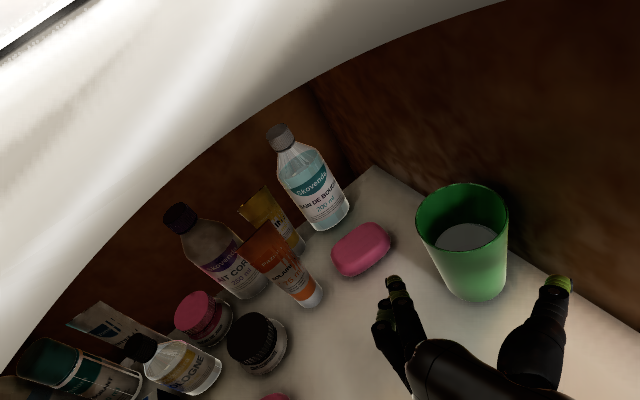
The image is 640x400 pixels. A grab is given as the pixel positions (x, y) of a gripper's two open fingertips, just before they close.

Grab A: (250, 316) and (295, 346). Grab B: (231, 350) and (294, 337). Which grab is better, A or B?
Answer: B

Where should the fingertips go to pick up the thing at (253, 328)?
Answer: [[263, 384], [264, 311]]

